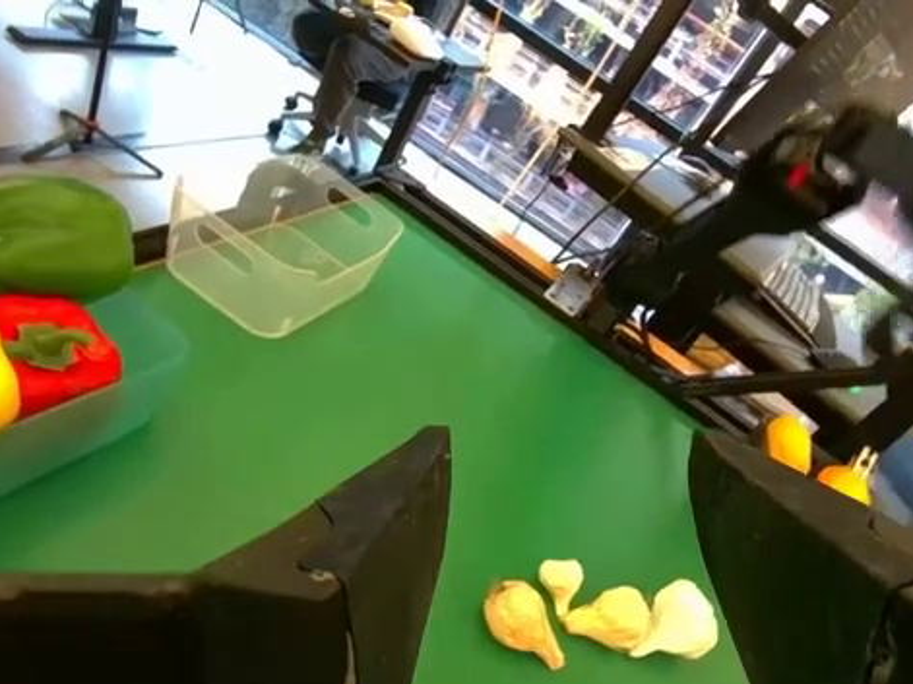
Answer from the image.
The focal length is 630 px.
fingertips to the small green pepper at pixel (35, 229), forward component along the approach axis only? -> 24.2 cm.
need to line the fingers up with the small green pepper at pixel (35, 229), which way, left or right? -> Left.
lateral/vertical alignment correction for the bulb at pixel (514, 609) -> Left 0.1 cm and down 24.9 cm.
how far forward along the tool axis is the bulb at pixel (514, 609) relative to the finger tips -> 24.1 cm.
How far in front of the tool tip does the teal bin at pixel (57, 436) sit along the gripper's axis, ignoring sideways offset? -> 20.3 cm.
